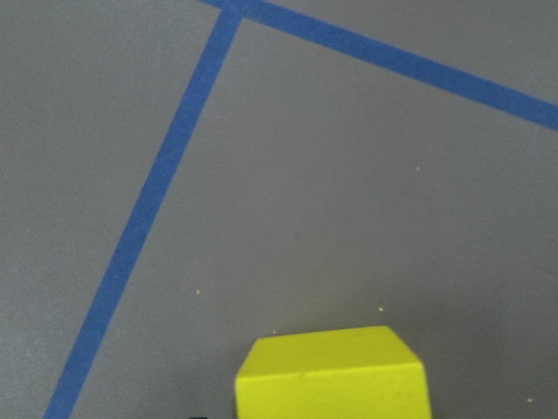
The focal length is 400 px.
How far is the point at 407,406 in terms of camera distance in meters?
0.106

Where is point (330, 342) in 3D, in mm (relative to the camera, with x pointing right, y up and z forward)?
(18, -45, 139)

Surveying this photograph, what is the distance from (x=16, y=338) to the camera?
168 mm

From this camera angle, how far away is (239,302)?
16.3 cm

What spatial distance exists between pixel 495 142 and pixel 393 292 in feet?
0.237

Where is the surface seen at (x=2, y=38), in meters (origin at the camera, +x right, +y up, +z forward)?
(-0.124, 0.077, 0.180)

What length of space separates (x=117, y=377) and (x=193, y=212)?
0.241 feet

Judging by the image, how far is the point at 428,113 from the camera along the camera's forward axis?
0.164 m

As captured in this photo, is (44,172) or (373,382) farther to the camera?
(44,172)

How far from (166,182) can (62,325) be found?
7.3 centimetres

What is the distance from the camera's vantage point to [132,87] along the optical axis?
0.571ft

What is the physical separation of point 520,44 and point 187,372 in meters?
0.189

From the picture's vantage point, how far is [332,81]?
16.8cm

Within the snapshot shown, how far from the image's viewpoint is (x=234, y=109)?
0.170m

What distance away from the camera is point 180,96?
172mm

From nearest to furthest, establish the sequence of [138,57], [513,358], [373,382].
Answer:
[373,382] → [513,358] → [138,57]

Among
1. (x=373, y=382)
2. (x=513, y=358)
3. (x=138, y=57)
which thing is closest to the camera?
(x=373, y=382)

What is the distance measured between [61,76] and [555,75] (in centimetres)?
20.7

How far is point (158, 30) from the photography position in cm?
17.5

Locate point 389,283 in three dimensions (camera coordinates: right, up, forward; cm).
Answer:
(4.3, -2.8, 15.9)

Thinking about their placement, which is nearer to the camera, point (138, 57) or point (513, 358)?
point (513, 358)

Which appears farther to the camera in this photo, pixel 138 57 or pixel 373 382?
pixel 138 57

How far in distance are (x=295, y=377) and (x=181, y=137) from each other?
0.108 meters
